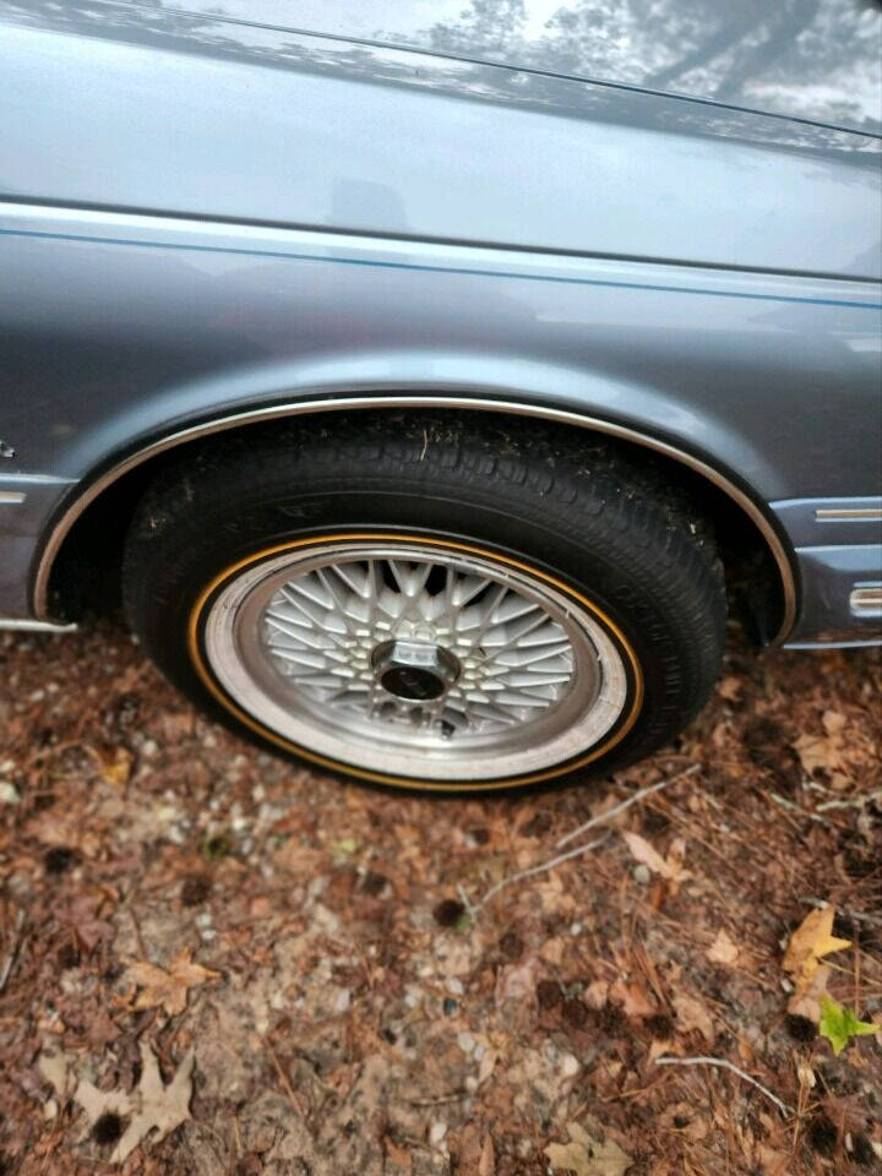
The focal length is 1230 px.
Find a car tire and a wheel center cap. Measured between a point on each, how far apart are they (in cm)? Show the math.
Car tire: at (431, 598), depth ≈ 122.5 cm
Wheel center cap: at (414, 669), depth ≈ 127.0 cm
Gap across the image ≈ 7.6 cm
Depth gap = 127.0 - 122.5 = 4.5 cm
Total distance = sqrt(gap across the image^2 + depth gap^2) = sqrt(7.6^2 + 4.5^2) = 8.8 cm
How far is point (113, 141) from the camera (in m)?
0.972
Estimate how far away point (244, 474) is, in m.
1.075
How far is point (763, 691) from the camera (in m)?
1.484
